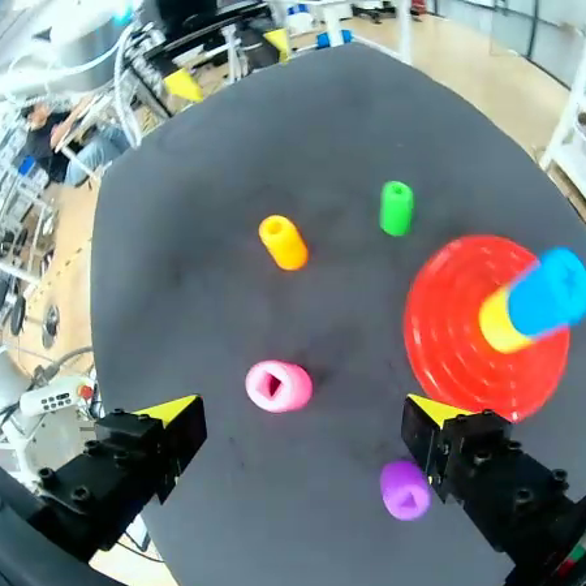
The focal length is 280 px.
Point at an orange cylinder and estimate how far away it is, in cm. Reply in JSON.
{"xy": [280, 237], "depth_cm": 22.1}
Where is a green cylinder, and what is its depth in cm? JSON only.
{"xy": [396, 198], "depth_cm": 21.3}
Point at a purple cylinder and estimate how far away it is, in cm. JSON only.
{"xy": [404, 488], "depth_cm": 15.0}
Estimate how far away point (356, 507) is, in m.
0.195
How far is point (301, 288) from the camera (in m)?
0.262
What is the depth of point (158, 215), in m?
0.343
